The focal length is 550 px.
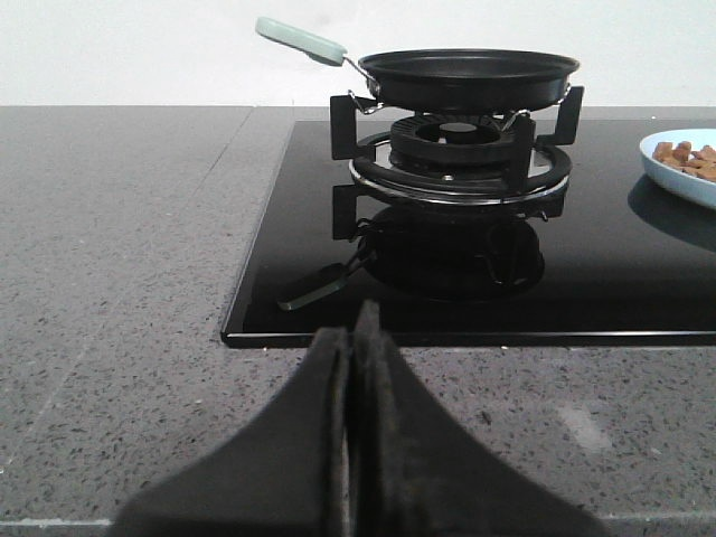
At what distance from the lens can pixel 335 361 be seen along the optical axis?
0.103 metres

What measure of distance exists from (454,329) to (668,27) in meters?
0.620

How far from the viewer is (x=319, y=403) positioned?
0.281 feet

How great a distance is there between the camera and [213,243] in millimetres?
343

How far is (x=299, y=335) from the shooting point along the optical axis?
250 millimetres

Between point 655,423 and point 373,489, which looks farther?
point 655,423

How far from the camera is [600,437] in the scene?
199 millimetres

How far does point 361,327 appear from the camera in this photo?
12.1 cm

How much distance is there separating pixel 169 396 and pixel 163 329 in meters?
0.049

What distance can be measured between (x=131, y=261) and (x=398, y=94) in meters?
0.202

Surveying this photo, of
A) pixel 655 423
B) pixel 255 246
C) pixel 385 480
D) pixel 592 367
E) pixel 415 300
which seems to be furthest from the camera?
pixel 255 246

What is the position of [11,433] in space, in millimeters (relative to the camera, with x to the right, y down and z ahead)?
(-125, 68, 199)

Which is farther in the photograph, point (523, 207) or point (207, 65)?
point (207, 65)

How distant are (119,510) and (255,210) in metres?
0.245

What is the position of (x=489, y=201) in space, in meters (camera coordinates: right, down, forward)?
(0.091, -0.029, 0.383)

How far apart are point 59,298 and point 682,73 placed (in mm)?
747

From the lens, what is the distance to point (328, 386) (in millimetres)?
92

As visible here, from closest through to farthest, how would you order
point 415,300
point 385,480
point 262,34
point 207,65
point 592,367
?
point 385,480, point 592,367, point 415,300, point 262,34, point 207,65

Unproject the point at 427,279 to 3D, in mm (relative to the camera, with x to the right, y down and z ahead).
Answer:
(37, 19, 296)

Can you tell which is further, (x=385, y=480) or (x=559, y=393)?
(x=559, y=393)

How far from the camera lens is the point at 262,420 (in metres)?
0.080

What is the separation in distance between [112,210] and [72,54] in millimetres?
386

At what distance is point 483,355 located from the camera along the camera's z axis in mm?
241
